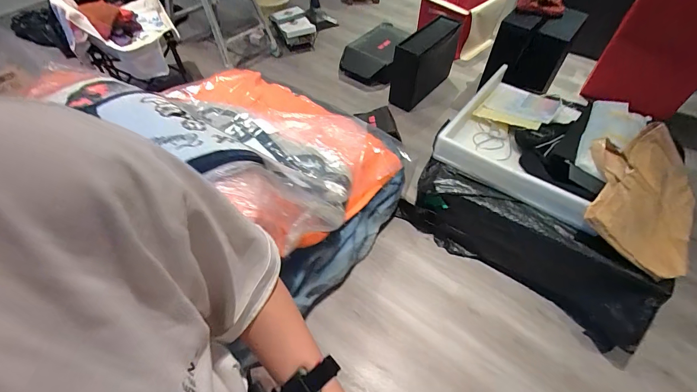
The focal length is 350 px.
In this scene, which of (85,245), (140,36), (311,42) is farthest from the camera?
(311,42)

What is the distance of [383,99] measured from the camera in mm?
2319

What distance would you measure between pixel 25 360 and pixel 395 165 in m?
1.274

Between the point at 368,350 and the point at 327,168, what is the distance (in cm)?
70.1

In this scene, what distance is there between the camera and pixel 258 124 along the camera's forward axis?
140.2cm

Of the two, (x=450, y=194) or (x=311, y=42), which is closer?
(x=450, y=194)

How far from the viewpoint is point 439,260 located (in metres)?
1.570

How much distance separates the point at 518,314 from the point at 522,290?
0.328 ft

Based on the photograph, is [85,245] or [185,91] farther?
[185,91]

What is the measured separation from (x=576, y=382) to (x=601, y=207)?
66.2 cm

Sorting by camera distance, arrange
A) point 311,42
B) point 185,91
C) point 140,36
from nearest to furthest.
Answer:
1. point 185,91
2. point 140,36
3. point 311,42

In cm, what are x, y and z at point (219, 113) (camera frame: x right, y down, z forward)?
(-53.5, -34.3, 144.1)

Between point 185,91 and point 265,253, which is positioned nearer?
point 265,253

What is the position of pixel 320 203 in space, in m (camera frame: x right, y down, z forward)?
(-0.084, 0.023, 1.040)

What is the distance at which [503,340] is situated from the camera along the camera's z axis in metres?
1.353

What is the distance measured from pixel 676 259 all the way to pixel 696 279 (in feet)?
2.407

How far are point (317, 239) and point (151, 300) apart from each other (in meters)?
0.887

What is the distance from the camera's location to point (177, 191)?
0.208 m

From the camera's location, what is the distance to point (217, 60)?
103.34 inches

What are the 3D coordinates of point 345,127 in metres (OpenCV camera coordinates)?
(-0.011, -0.271, 1.370)

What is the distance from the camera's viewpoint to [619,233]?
1.159 metres

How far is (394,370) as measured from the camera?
1.274 meters

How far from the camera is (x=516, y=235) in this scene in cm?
134.2
